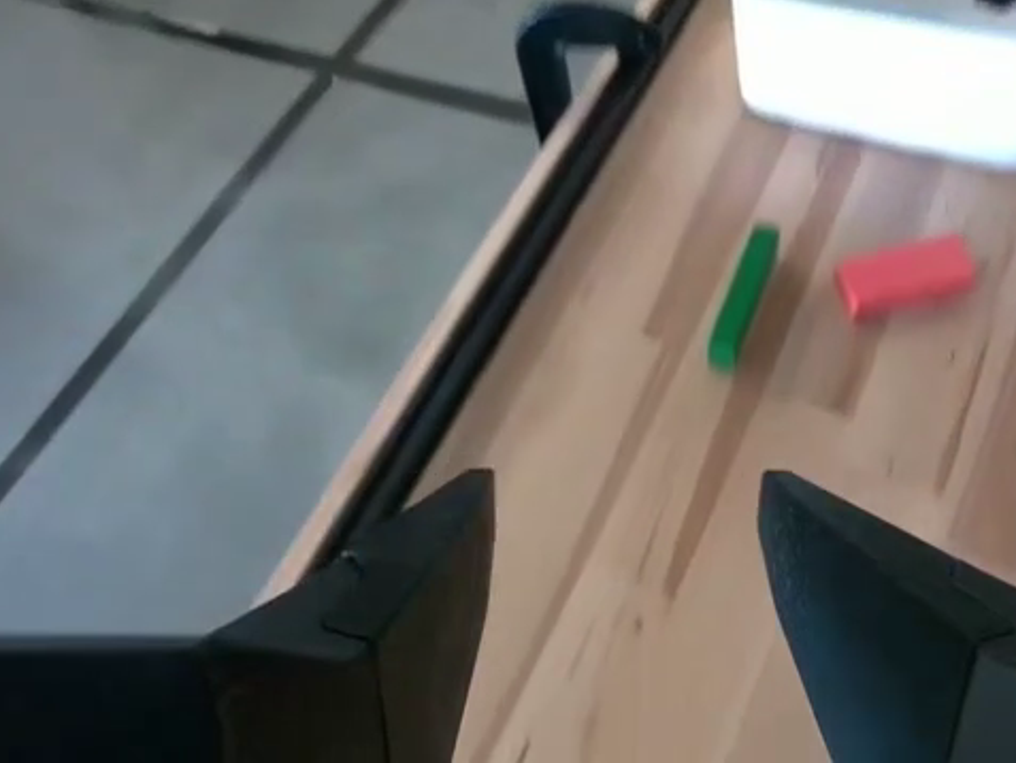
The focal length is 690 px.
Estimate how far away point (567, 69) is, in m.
0.466
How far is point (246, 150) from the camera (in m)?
1.884
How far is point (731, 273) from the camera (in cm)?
38.1
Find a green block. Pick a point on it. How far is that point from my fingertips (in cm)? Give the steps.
Where the fingertips would meet: at (639, 506), depth ≈ 11.0 cm
Green block: at (744, 299), depth ≈ 34.4 cm
Forward = object depth − fingertip depth = 34.4 − 11.0 = 23.4 cm
Right of the fingertips ≈ 7.4 cm
Down from the fingertips ≈ -6.2 cm
Straight-line distance = √(forward² + right² + down²) = √(23.4² + 7.4² + (-6.2)²) = 25.3 cm
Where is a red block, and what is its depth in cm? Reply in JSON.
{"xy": [904, 273], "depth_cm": 34.5}
